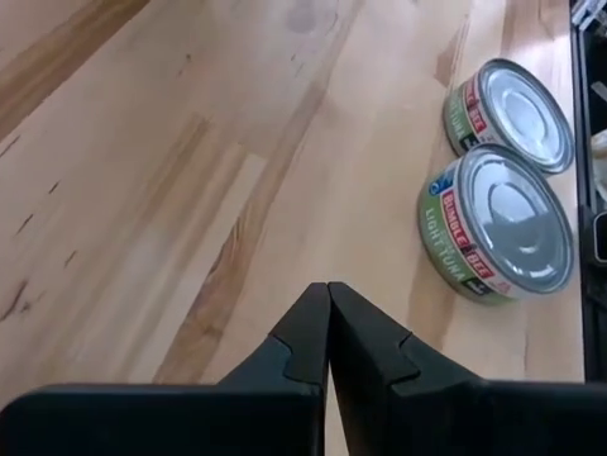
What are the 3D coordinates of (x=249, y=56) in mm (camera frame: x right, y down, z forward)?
(-27, -87, 207)

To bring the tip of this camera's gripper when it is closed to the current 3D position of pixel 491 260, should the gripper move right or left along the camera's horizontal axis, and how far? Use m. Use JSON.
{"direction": "right", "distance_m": 0.079}

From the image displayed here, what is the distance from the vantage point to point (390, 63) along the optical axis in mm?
262

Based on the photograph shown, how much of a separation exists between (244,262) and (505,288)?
4.97 inches

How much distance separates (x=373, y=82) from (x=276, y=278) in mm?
143

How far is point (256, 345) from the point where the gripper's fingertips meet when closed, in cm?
5.5

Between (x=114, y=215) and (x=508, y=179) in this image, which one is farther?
(x=508, y=179)

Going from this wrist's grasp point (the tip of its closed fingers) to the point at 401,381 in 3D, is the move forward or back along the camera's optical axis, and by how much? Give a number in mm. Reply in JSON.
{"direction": "back", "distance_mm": 51}

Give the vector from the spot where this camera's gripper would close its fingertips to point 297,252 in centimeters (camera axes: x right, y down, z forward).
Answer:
(-1.0, -0.9, 6.7)

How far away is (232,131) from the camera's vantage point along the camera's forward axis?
184mm

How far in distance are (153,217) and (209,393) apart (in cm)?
12.8

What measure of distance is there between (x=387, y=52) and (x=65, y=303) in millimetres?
233

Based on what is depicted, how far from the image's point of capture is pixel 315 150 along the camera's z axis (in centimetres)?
20.4

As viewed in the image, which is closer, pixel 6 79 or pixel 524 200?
pixel 6 79

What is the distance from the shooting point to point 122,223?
0.146 metres

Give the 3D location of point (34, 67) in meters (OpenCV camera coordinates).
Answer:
(-0.102, -0.060, 0.151)

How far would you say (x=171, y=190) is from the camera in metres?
0.159

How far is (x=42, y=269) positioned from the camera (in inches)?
5.04

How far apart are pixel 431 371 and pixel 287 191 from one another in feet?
0.436

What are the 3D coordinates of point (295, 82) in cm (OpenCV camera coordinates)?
(-0.4, -7.6, 21.5)

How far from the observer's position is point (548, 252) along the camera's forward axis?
20.8 centimetres

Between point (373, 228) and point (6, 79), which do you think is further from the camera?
point (373, 228)

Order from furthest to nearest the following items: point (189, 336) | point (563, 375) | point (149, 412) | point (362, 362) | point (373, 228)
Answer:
1. point (563, 375)
2. point (373, 228)
3. point (189, 336)
4. point (362, 362)
5. point (149, 412)

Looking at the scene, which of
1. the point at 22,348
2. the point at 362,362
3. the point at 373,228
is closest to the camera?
the point at 362,362

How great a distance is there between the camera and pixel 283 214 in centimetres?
18.0

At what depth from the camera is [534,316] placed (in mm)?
236

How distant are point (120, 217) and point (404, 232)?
0.442 feet
